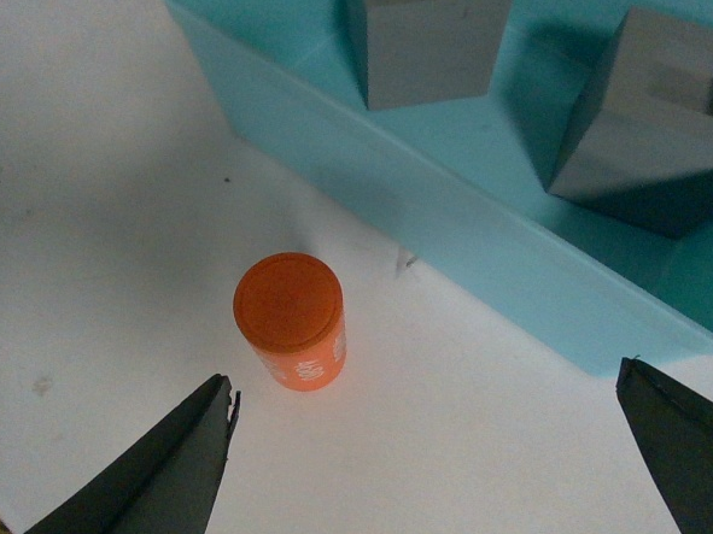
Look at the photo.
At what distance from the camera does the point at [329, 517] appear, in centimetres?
roughly 24.2 cm
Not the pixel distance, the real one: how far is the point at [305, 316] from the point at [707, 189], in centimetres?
roughly 23.1 cm
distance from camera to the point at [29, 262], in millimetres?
roughly 300 mm
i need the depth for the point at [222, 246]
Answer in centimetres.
roughly 30.4 cm
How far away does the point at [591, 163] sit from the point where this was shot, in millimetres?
roughly 282 mm
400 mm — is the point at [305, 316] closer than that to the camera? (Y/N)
Y
